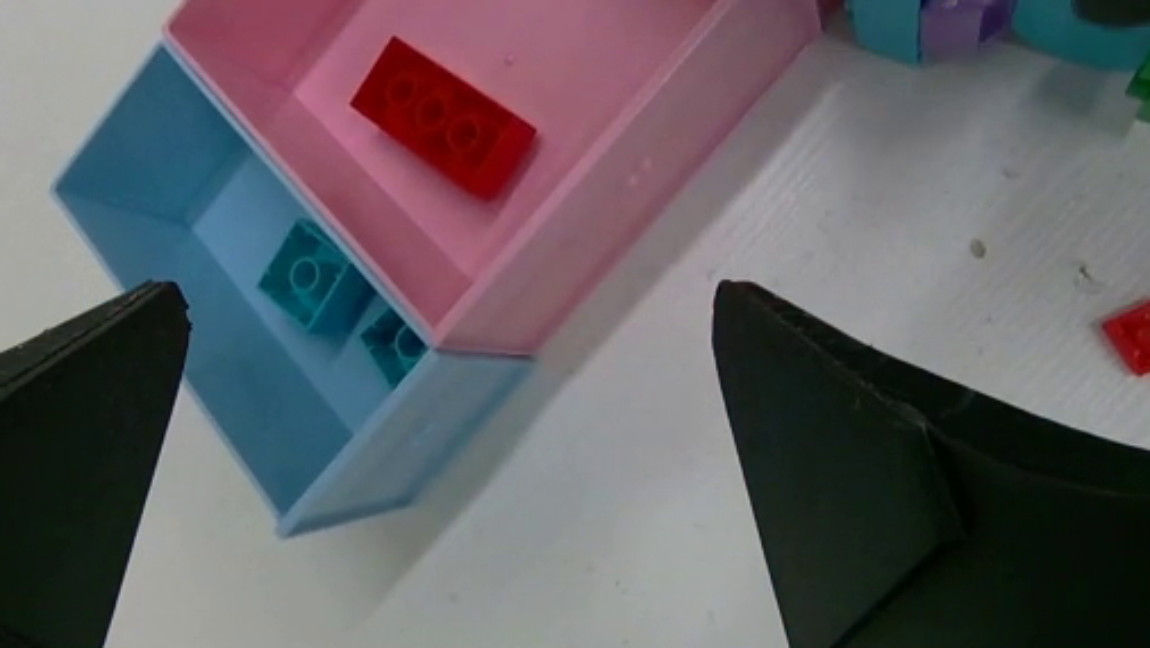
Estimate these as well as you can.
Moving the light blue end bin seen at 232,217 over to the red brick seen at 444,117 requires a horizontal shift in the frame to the right.
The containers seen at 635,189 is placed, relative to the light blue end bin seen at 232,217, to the right in this shot.
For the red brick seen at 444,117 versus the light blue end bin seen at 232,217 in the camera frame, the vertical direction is up.
